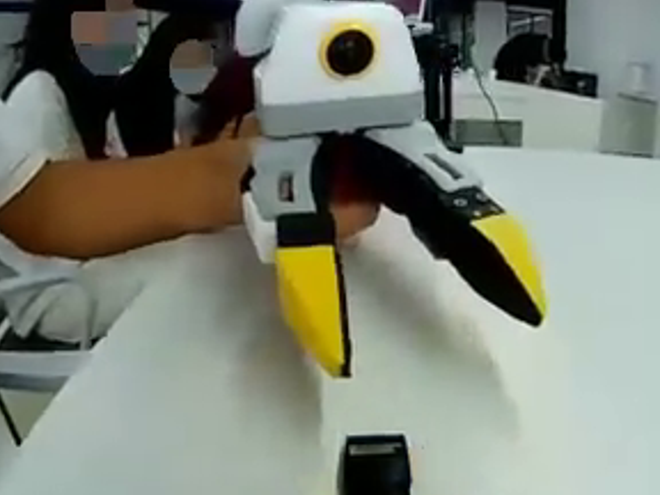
Operator: Is there a bare forearm in view? (Y/N)
Robot: Y
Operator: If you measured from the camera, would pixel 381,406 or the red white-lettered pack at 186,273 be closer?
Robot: This photo doesn't show any red white-lettered pack.
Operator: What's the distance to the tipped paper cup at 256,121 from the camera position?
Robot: I don't see any tipped paper cup in this image.
